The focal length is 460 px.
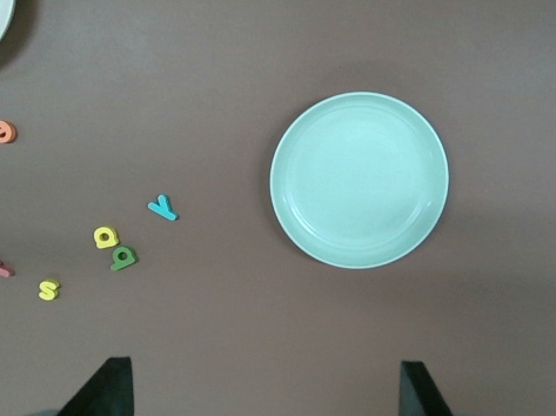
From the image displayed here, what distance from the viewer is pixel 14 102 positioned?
533 mm

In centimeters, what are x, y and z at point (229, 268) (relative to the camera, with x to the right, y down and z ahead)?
(-5.8, 7.4, 55.9)

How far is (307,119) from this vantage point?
0.50 m

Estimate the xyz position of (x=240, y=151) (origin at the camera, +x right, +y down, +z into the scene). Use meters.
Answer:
(-0.043, -0.066, 0.529)

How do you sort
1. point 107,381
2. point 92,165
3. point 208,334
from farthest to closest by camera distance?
1. point 208,334
2. point 92,165
3. point 107,381

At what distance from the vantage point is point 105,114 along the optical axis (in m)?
0.53

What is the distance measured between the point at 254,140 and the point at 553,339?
0.45 metres

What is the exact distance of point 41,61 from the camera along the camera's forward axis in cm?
52.1

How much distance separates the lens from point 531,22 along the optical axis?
1.581 feet

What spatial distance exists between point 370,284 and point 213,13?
1.189 feet

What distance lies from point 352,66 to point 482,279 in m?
0.30

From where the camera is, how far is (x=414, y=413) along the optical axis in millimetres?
128

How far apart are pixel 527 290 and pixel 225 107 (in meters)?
0.42

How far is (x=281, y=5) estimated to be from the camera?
49.4 cm

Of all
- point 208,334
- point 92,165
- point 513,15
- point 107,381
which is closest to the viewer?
point 107,381

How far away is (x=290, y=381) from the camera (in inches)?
23.01

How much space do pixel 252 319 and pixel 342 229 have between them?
0.527 feet

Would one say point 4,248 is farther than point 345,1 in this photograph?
Yes

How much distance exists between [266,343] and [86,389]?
18.23 inches

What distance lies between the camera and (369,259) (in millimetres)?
531

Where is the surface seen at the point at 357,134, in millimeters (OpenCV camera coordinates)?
(90, -83, 509)

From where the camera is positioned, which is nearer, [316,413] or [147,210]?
[147,210]

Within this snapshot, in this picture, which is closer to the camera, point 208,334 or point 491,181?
point 491,181
